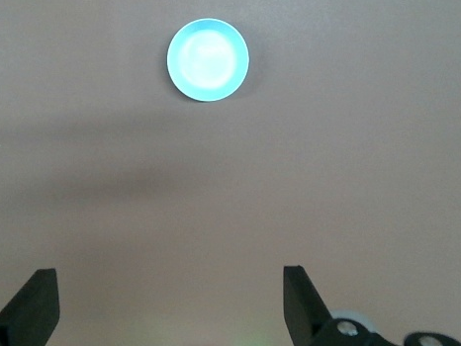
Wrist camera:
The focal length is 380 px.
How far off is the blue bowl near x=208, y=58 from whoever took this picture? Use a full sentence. The depth of the blue bowl near x=208, y=58 is 23.3 in.
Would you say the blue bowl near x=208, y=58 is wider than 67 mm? yes
